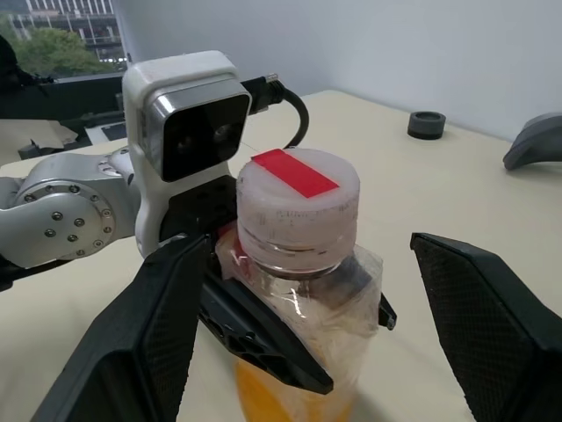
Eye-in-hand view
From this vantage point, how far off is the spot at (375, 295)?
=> About 12.2 cm.
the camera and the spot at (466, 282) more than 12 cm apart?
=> No
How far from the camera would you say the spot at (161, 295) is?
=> Estimated at 6.7 cm.
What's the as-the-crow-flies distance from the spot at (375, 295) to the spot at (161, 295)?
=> Around 8.1 cm, point to point.
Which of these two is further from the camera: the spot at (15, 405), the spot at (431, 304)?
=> the spot at (15, 405)
